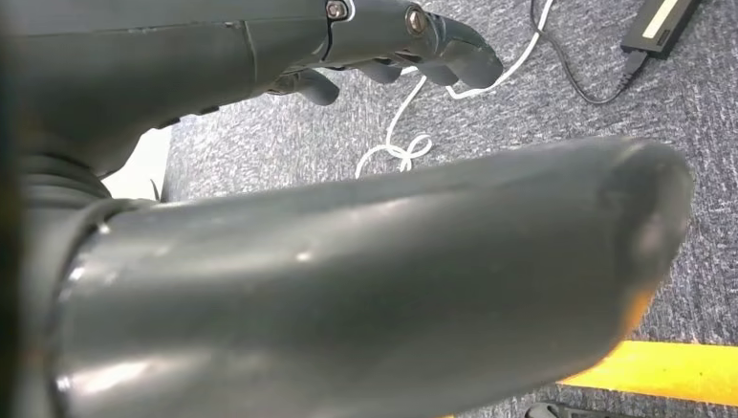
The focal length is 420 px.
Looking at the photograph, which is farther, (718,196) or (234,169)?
(234,169)

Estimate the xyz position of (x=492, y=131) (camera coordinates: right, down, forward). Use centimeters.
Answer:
(18.5, -11.6, 62.1)

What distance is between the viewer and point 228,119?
1080 millimetres

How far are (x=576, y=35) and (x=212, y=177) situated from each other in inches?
33.90

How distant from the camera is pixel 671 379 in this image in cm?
43.9

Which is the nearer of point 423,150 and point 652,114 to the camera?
point 652,114

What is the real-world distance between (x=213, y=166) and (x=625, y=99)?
91.2 centimetres

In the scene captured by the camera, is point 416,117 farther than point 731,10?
Yes

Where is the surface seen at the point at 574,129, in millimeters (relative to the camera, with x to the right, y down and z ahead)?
(274, -106, 550)

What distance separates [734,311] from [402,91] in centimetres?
55.4

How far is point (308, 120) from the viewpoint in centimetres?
88.7

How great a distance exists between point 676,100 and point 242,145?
85.6 centimetres

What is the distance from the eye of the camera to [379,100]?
774 mm

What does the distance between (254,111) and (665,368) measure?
3.050 ft

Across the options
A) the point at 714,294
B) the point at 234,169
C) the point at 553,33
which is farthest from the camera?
the point at 234,169

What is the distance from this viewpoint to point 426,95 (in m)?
0.71

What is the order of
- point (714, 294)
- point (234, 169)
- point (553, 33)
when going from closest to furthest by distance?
point (714, 294) → point (553, 33) → point (234, 169)

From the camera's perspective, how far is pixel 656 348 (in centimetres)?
45.3

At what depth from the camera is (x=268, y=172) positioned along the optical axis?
0.93 m

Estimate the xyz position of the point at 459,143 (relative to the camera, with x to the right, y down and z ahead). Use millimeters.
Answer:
(142, -103, 651)

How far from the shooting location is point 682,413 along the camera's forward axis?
0.43 metres

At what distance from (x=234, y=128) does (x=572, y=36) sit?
78.7 cm

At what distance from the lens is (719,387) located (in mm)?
415
